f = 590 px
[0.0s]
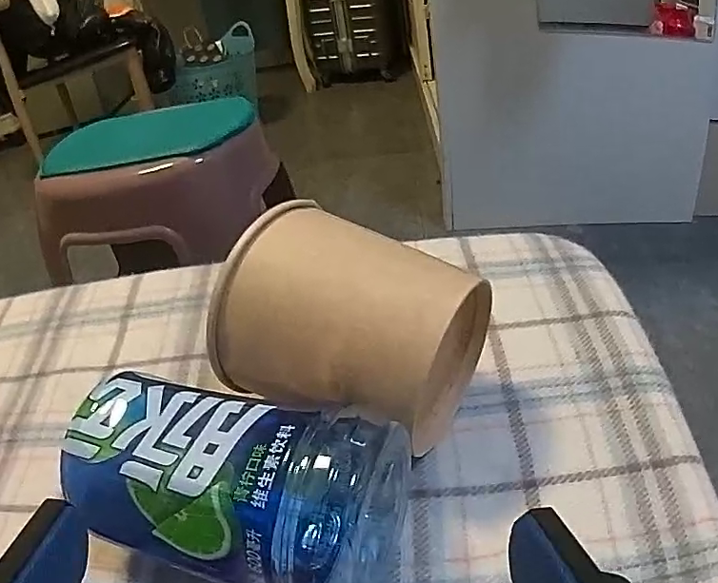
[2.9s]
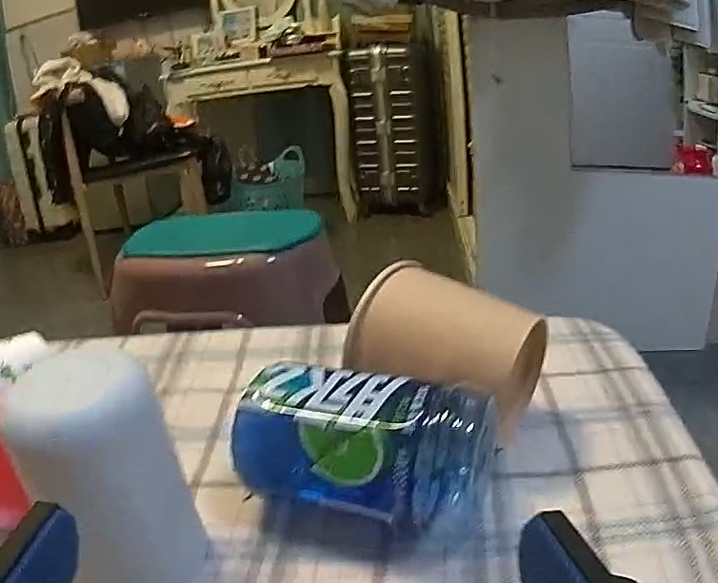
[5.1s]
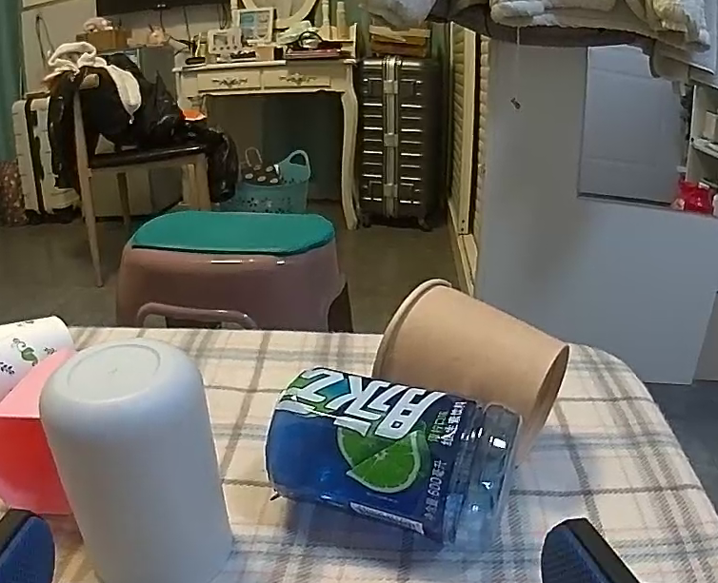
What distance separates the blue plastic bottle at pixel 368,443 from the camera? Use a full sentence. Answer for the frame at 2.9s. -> The estimated depth of the blue plastic bottle at pixel 368,443 from the camera is 0.23 meters.
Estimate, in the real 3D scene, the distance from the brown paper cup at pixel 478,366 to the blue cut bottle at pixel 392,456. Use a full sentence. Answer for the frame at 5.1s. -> Going straight from the brown paper cup at pixel 478,366 to the blue cut bottle at pixel 392,456 covers 0.08 meters.
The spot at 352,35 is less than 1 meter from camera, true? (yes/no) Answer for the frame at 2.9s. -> no
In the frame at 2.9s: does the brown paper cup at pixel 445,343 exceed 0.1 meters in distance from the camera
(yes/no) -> yes
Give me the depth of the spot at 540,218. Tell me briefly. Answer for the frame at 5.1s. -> The spot at 540,218 sits 1.23 meters from the camera.
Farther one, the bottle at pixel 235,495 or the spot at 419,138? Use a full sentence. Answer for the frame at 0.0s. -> Of the bottle at pixel 235,495 and the spot at 419,138, the one farther from the camera is the spot at 419,138.
